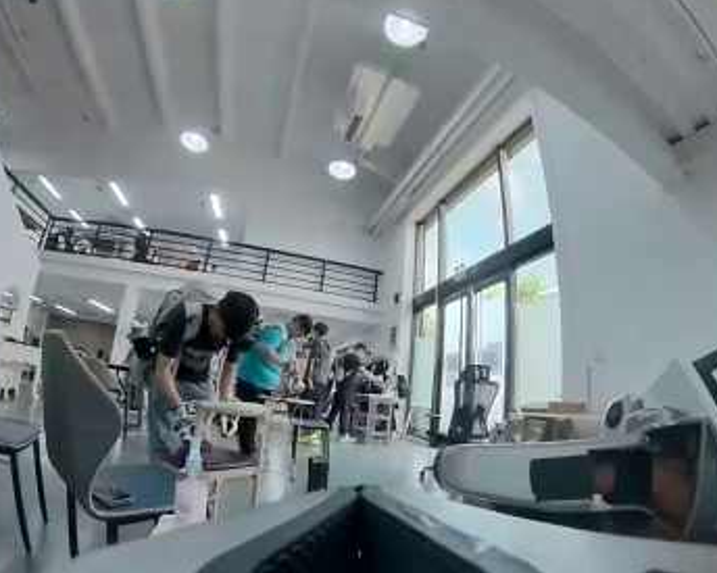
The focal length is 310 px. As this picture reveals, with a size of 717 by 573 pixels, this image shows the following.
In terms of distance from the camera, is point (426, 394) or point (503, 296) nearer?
point (503, 296)

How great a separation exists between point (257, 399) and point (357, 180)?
208.88 inches

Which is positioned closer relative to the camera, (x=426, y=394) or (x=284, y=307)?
(x=426, y=394)

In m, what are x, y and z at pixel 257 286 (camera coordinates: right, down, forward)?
(-1.906, -0.026, 5.805)

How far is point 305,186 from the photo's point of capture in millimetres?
6681

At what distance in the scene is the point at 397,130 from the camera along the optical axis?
5070 mm

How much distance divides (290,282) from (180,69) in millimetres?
4436

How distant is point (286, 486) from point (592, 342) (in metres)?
2.644

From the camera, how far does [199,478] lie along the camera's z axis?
43.9 cm

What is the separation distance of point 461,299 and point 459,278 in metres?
0.313

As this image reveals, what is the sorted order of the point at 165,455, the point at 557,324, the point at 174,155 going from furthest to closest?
the point at 174,155 → the point at 557,324 → the point at 165,455

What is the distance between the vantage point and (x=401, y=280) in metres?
5.969

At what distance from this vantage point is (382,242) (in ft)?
23.140

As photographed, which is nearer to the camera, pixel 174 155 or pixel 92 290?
pixel 92 290

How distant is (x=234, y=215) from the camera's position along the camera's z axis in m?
6.471

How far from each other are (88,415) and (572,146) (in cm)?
385.4

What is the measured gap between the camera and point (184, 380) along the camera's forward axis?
1410 millimetres

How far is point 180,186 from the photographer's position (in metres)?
6.007

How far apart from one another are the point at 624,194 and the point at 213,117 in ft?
21.709

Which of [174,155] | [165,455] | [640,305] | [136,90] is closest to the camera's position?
[165,455]

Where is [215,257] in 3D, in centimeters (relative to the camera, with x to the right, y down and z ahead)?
(-277.7, -62.1, 587.4)

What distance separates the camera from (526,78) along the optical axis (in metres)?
1.379

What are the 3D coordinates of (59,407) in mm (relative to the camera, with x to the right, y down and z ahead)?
(-674, 247, 506)
